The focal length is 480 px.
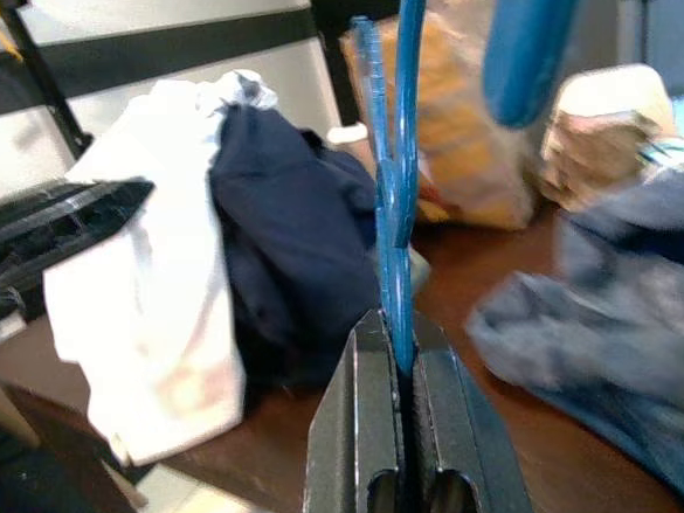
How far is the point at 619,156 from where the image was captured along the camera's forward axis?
52.4cm

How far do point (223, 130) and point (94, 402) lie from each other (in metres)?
0.260

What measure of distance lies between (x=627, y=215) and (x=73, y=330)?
1.304 ft

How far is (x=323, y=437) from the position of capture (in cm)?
7.3

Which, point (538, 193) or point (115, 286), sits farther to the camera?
point (538, 193)

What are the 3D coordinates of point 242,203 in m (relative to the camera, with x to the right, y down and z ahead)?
(-0.081, -0.044, 0.396)

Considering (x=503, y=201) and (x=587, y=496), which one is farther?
(x=503, y=201)

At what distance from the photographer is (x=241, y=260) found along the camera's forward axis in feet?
1.292

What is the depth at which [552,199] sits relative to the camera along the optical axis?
56.9 cm

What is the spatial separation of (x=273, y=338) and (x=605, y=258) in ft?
0.812

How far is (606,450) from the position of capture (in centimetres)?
27.2

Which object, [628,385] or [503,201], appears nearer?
[628,385]

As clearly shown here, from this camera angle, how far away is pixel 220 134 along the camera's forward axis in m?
0.449

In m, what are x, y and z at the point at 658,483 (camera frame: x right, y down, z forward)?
(0.169, 0.121, 0.249)

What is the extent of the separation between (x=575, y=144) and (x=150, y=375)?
48.7 centimetres

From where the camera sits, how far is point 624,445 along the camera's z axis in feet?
0.860

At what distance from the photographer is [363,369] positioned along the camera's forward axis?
81mm

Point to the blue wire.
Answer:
(389, 181)
